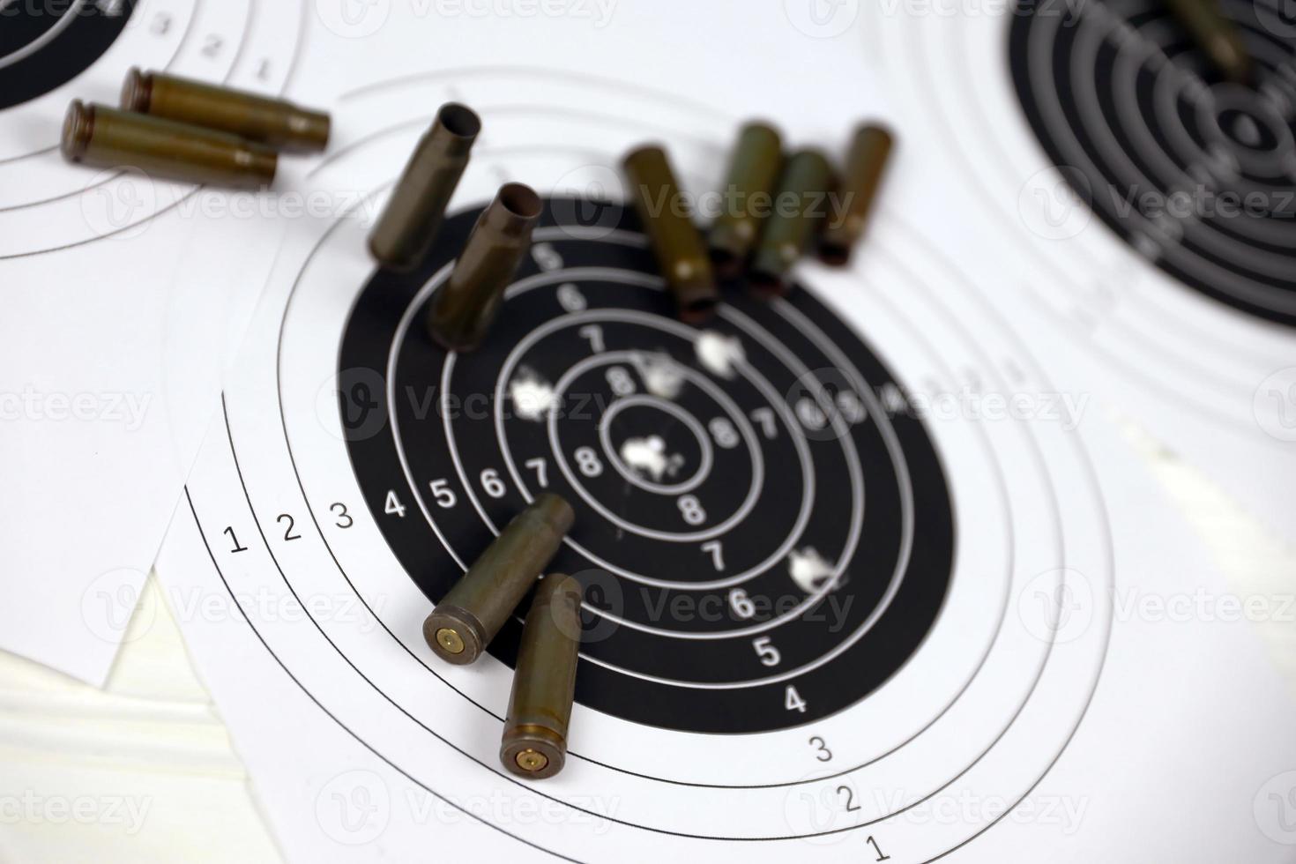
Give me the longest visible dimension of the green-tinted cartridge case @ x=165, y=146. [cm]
3.8
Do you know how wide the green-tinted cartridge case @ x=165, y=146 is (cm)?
1.0
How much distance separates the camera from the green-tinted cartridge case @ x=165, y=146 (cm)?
28.1
